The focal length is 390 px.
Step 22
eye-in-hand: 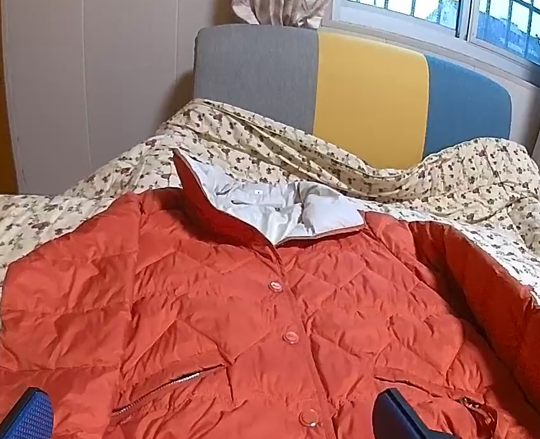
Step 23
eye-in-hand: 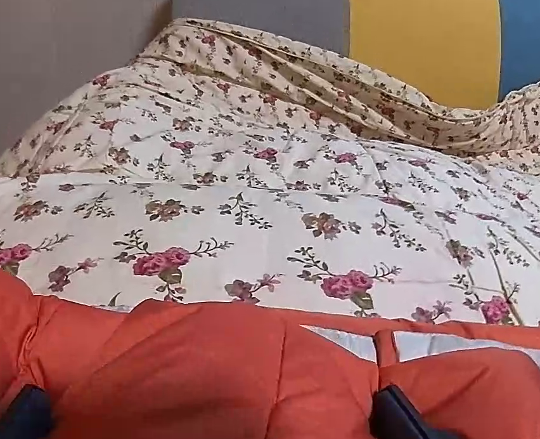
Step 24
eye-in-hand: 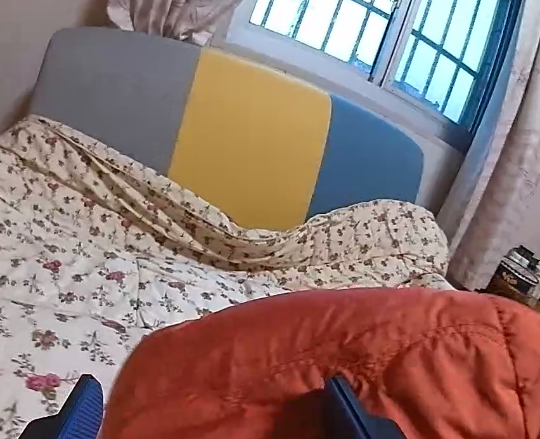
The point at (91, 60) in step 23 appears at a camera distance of 1116 millimeters.
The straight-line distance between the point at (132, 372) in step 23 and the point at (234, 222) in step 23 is 158 millimeters.
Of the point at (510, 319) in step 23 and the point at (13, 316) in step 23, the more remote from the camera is the point at (510, 319) in step 23.
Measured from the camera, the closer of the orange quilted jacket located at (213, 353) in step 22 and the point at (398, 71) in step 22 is the orange quilted jacket located at (213, 353) in step 22.
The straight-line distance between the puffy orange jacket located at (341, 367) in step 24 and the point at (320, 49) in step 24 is 1536 millimeters.
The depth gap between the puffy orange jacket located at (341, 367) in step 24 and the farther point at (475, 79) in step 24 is 1513 millimeters.
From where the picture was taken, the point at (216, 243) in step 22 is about 516 millimeters away.
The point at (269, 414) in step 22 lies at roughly 287 millimeters from the camera.
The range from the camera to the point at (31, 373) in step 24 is 260 millimeters.
